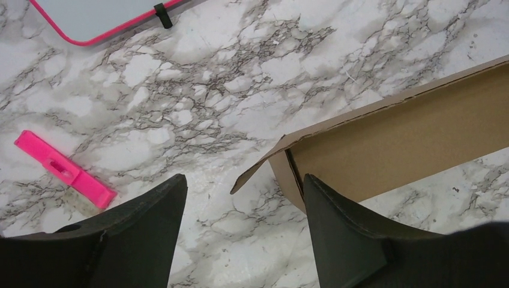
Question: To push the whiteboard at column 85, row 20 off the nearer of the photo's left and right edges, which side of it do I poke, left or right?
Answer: right

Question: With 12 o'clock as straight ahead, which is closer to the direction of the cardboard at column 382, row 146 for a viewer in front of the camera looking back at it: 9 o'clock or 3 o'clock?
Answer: 9 o'clock

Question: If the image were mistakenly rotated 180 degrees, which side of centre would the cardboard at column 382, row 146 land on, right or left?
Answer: left

